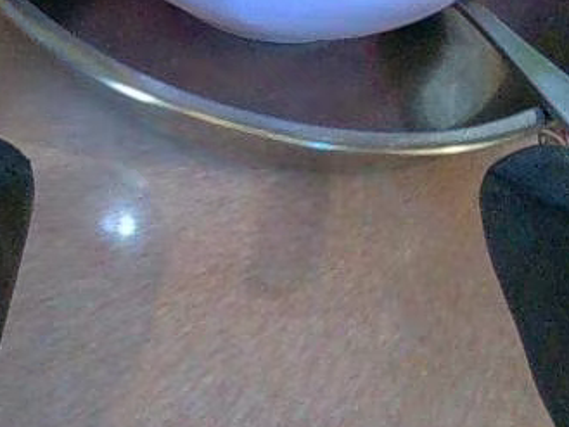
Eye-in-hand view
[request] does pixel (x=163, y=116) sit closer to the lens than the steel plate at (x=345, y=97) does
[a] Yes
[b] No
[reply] [a] Yes
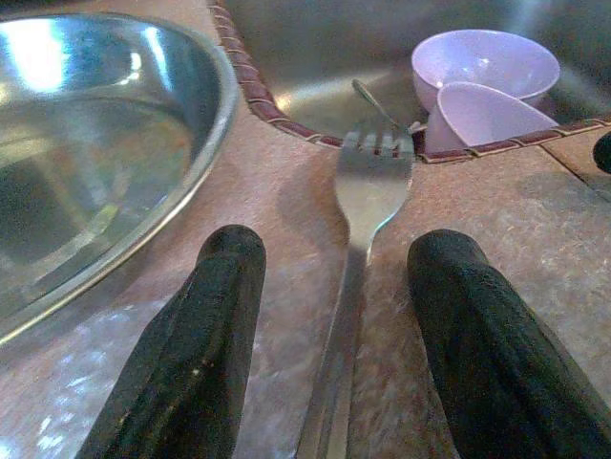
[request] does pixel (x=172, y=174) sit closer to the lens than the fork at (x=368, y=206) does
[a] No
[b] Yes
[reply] [a] No
